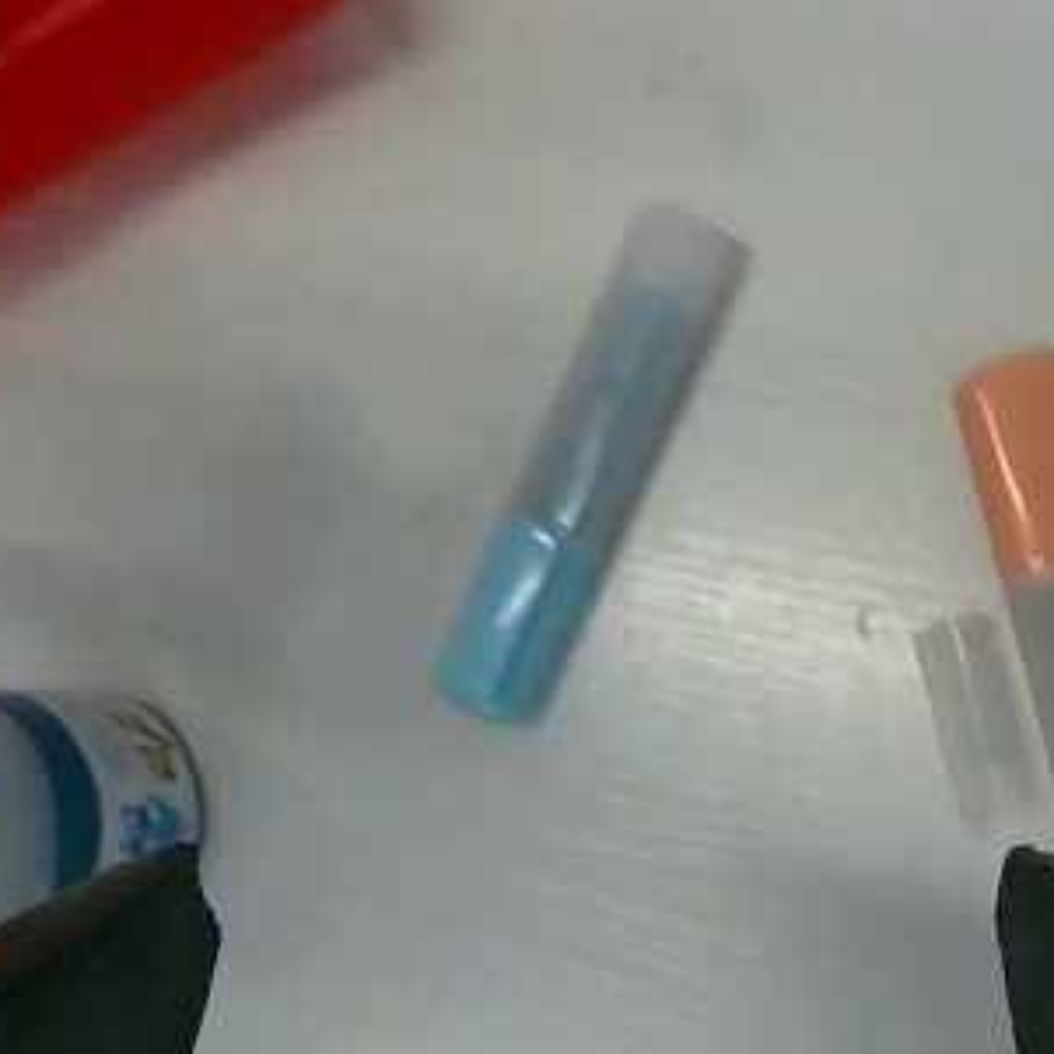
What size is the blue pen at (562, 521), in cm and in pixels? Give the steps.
Real size ≈ 11.6 cm
Edge pixels: (476, 711), (700, 221)
Size in the image = sqrt((700 - 476)^2 + (711 - 221)^2) = 539 px
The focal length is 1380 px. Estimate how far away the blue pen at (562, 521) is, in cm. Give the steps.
Distance = focal length * real size / size in the image = 1380 * 11.6 / 539 = 29.7 cm
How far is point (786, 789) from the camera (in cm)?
29.5
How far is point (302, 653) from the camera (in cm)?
33.1
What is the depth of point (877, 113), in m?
0.29
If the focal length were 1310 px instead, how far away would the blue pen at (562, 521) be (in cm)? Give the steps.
Distance = focal length * real size / size in the image = 1310 * 11.6 / 539 = 28.2 cm
